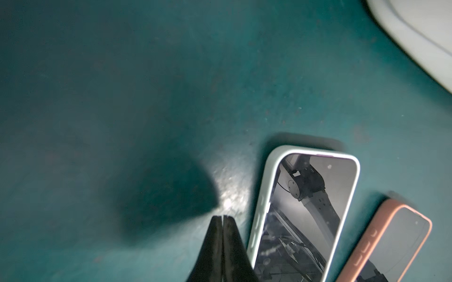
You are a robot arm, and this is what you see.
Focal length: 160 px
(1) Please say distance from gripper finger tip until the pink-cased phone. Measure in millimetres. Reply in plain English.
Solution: The Euclidean distance from the gripper fingertips to the pink-cased phone is 156 mm.
